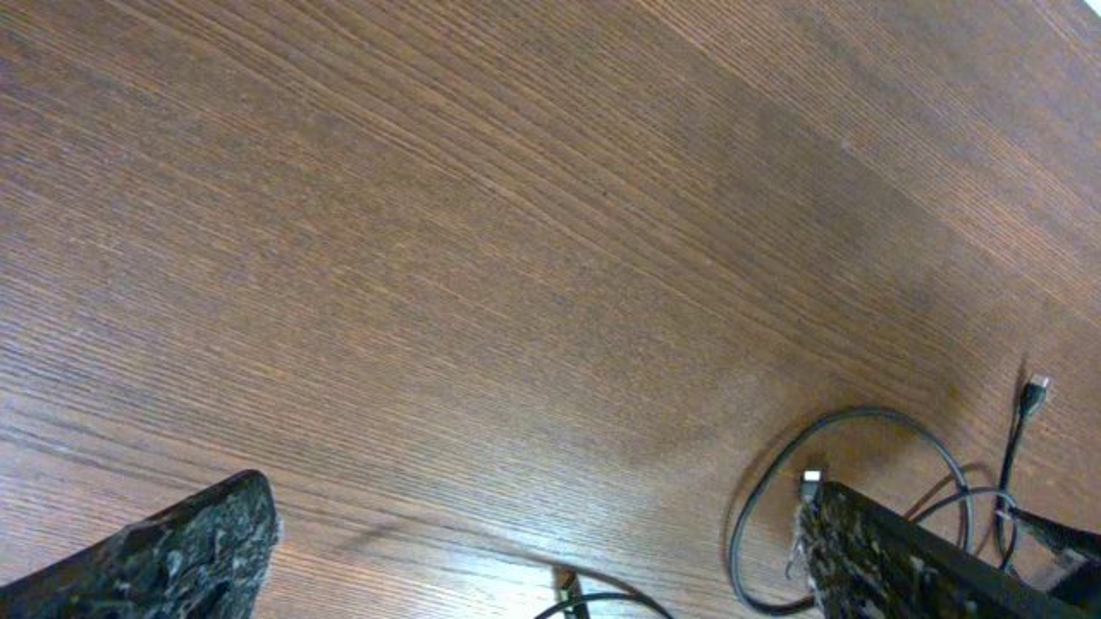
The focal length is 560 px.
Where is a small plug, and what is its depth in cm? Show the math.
Location: (1034, 392)
Edge pixels: (1026, 418), (1040, 375)
Size in pixels = sqrt((1040 - 1026)^2 + (418 - 375)^2) = 45 px
Physical size ≈ 2.9 cm
Depth = focal length * physical size / size in pixels = 560 * 2.9 / 45 = 36.1 cm
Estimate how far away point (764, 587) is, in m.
0.32
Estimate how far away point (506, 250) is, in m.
0.24
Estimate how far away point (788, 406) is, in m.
0.30
